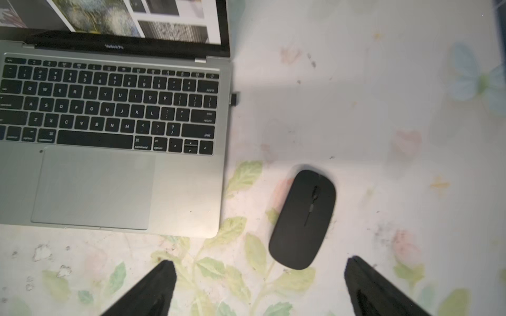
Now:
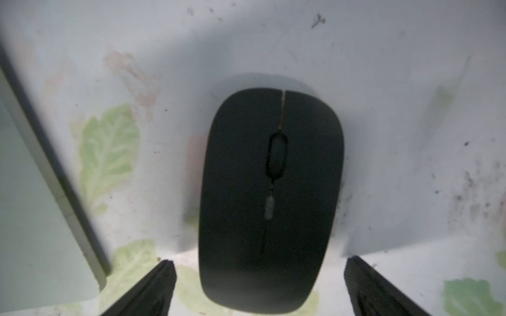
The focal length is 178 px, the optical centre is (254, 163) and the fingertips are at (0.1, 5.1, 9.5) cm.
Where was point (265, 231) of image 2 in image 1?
[308, 216]
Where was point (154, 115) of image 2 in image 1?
[270, 167]
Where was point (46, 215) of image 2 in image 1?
[213, 187]
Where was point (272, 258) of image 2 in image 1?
[307, 229]
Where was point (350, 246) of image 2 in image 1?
[332, 245]
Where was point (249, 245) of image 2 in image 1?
[299, 222]
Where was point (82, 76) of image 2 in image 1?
[250, 147]
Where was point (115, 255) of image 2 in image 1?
[224, 221]
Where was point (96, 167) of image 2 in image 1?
[238, 178]
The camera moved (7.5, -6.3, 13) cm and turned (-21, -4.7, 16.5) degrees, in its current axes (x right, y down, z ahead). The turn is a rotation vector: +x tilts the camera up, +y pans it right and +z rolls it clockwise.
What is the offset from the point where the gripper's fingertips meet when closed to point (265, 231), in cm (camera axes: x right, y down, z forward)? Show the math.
In image 1: (308, 216)
Lens distortion: small
With the camera's turn undone = (308, 216) rotated by (21, 4.7, -16.5) degrees = (326, 131)
Shift in y = 131 − 231 = -100 px
Pixels from centre = 131 − 163 = -32 px
Depth = (focal length × move down − pixels from centre × move ahead) / shift = (178 × (-6.3) − (-32) × 13) / (-100) = (-1121.4 − (-416)) / (-100) = -705.4 / (-100) = 7.1 cm
Right of the camera ≈ 0.4 cm
Down from the camera ≈ 2.5 cm
From the fingertips = (right, down, depth) − fingertips = (0.4, 2.5, 7.1) − (0.1, 5.1, 9.5) = (0.3, -2.6, -2.4) cm
Between the fingers? no
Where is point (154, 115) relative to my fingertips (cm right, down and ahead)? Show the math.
In image 1: (270, 167)
Lens distortion: small
With the camera's turn undone = (270, 167) rotated by (21, 4.7, -16.5) degrees = (277, 92)
Shift in x = 277 − 154 = 123 px
Pixels from centre = 277 − 254 = 23 px
Depth = (focal length × move right − pixels from centre × move ahead) / shift = (178 × 7.5 − 23 × 13) / 123 = (1335 − 299) / 123 = 1036 / 123 = 8.4 cm
Right of the camera ≈ -4.8 cm
Down from the camera ≈ -2.1 cm
From the fingertips = (right, down, depth) − fingertips = (-4.8, -2.1, 8.4) − (0.1, 5.1, 9.5) = (-4.9, -7.2, -1.1) cm
Between the fingers? no
